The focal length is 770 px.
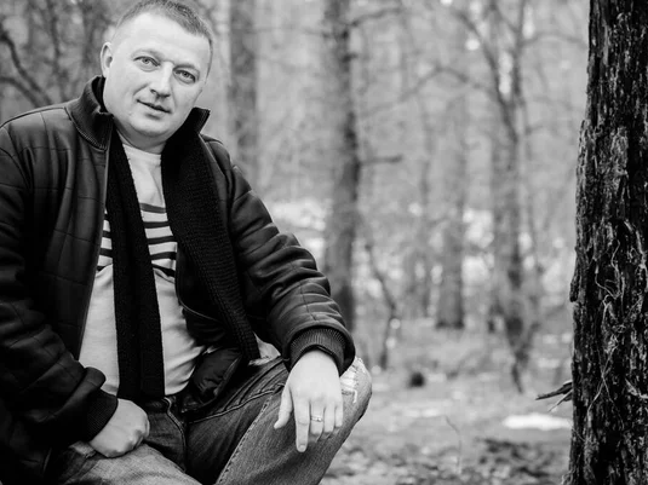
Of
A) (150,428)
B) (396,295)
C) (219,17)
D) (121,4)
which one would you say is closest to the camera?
(150,428)

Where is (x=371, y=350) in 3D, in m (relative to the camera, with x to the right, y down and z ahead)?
(0.68, 1.56, 11.08)

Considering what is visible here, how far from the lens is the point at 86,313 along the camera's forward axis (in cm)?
214

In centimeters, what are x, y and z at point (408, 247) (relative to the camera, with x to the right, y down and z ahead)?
(134, 8, 1209)

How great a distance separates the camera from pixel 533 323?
8.89m

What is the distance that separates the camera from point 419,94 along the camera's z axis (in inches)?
444

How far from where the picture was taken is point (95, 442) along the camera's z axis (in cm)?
203

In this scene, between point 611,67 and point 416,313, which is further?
point 416,313

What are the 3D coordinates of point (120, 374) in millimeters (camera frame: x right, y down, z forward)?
(-579, 376, 2175)

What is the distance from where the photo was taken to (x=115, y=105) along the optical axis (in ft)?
7.59

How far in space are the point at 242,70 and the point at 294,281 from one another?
25.0 feet

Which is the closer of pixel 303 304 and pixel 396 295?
pixel 303 304

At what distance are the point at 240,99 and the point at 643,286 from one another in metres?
7.61

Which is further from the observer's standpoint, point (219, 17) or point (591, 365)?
point (219, 17)

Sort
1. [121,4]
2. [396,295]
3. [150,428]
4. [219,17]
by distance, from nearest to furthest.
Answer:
1. [150,428]
2. [121,4]
3. [219,17]
4. [396,295]

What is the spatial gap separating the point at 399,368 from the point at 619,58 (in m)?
9.79

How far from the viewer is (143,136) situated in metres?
2.36

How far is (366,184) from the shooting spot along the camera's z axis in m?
11.1

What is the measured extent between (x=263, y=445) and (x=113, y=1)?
390cm

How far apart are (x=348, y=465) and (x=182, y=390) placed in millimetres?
1957

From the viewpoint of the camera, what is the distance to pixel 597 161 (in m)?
2.35

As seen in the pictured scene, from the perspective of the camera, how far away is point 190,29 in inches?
92.9

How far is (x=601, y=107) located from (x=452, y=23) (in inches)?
479
